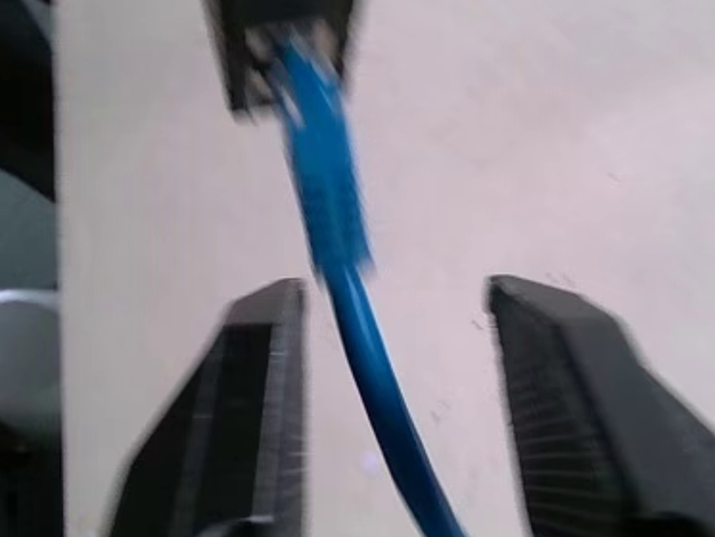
Question: Let me know the depth of the spot at pixel x=535, y=436. Use metres.
Answer: 0.081 meters or so.

Question: Guess how far the spot at pixel x=556, y=150 is from the lens. Use metres.
Answer: Its depth is about 0.225 meters.

Question: checking depth order, the spot at pixel x=620, y=259 or the spot at pixel x=154, y=436 nearer the camera?
Answer: The spot at pixel x=154, y=436 is nearer.

Question: Let me know the depth of the spot at pixel x=225, y=384. Use metres.
Answer: It's 0.074 meters away.

Question: Is the spot at pixel x=206, y=390 less than 0.04 meters from the camera? Return a boolean.
Answer: False

Question: Camera-to-spot at pixel x=549, y=307 range, in metres?
Answer: I'd estimate 0.085 meters.

